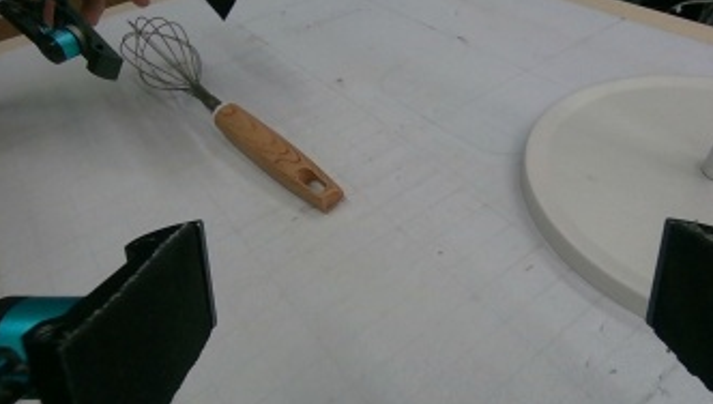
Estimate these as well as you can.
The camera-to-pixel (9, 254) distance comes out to 0.278 m.
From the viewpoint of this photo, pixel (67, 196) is 0.311 m away.
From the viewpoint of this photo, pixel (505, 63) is 0.371 m away.
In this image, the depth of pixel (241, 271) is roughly 0.247 m.
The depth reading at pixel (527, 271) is 0.224 m.
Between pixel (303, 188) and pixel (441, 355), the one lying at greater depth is pixel (303, 188).
